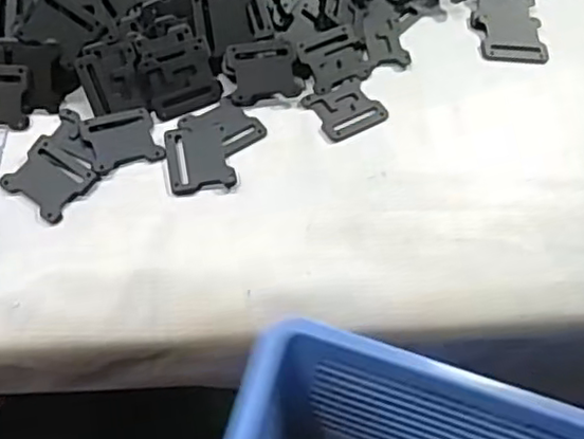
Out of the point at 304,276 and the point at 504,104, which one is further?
the point at 504,104

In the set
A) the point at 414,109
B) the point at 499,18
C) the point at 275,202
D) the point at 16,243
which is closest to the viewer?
the point at 16,243

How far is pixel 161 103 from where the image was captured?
454mm

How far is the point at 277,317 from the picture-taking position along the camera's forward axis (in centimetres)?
39.4

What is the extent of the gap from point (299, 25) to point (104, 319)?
26.0cm

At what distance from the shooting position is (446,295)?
16.76 inches

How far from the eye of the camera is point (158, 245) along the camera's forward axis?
0.407m

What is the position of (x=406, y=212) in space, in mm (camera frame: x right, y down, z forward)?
(74, -6, 454)

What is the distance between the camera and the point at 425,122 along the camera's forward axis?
494 millimetres

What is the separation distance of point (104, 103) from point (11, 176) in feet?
0.269

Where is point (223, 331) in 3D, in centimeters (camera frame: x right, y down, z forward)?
(-4.1, 6.5, 39.1)

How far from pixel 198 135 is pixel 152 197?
0.056 metres

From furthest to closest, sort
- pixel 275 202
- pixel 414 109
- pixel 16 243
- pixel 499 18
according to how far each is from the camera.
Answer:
pixel 499 18, pixel 414 109, pixel 275 202, pixel 16 243

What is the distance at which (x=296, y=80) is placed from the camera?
485 millimetres

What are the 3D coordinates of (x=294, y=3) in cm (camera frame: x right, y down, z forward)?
(0.2, -16.5, 49.9)

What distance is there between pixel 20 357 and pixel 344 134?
0.258 meters

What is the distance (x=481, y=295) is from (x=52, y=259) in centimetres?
26.4

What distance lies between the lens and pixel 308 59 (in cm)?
48.7

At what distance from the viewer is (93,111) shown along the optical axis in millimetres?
445

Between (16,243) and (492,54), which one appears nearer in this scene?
(16,243)

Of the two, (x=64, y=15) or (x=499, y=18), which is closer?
(x=64, y=15)

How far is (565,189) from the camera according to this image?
483 millimetres

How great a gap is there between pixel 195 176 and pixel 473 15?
11.06 inches
